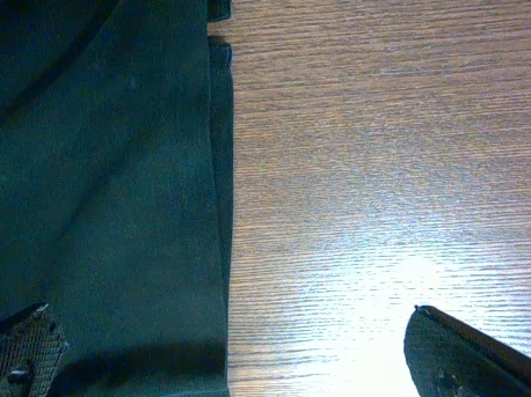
To bring the fingertips to the black fabric at [48, 85], the gripper must move 10.7 centimetres left, 3.5 centimetres up and 14.9 centimetres forward.
